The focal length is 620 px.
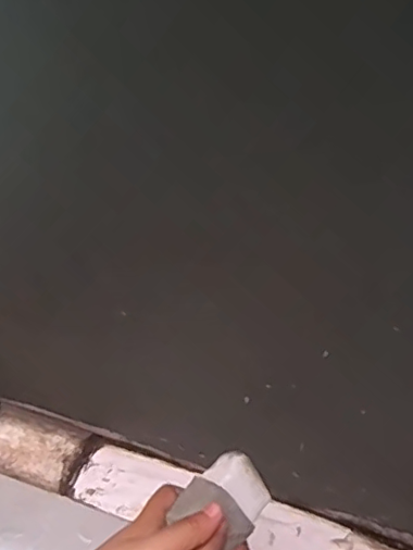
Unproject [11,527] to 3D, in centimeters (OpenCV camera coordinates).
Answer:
(-17.8, 23.0, 54.1)

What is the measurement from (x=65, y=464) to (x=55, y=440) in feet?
0.091

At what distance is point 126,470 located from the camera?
60.0 cm

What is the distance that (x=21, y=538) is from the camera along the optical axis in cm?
53.7

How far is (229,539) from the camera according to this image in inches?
14.97

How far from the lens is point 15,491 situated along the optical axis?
0.559m

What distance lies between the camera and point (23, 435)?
615mm

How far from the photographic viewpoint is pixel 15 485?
1.849 ft

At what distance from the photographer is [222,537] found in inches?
14.68

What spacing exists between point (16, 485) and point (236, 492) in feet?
0.874

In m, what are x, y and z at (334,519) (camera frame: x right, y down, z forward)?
(0.121, 0.232, 0.577)

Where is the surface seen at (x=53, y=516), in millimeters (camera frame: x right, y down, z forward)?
(-141, 223, 550)

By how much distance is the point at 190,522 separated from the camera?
1.186 feet

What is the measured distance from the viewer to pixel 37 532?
1.777ft

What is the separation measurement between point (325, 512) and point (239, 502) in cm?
22.0
